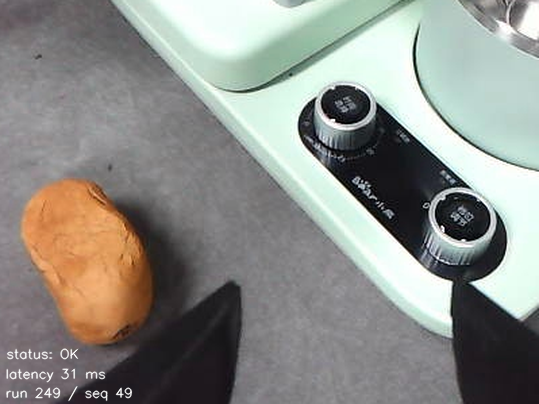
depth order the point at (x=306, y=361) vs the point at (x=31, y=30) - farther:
the point at (x=31, y=30)
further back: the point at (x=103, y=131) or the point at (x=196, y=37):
the point at (x=103, y=131)
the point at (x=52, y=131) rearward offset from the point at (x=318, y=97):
0.092 m
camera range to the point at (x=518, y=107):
0.280 m
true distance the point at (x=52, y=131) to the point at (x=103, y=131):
0.032 m
